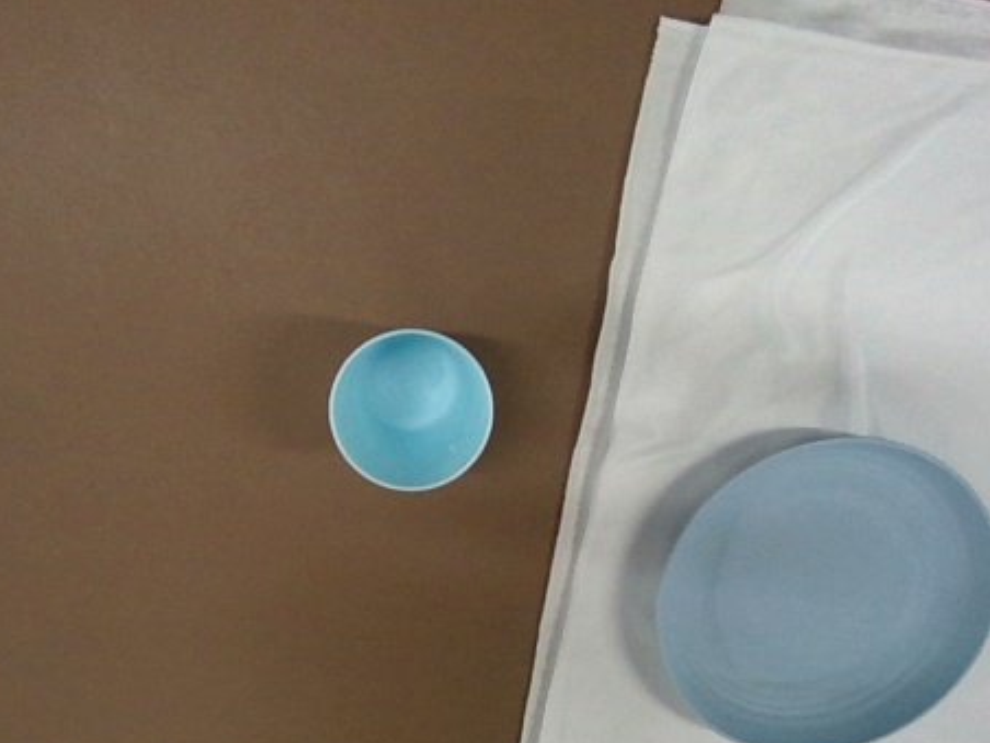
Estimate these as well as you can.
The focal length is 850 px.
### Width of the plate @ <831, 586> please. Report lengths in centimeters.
About 19.8cm.

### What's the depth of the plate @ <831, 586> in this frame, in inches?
Close to 19.6in.

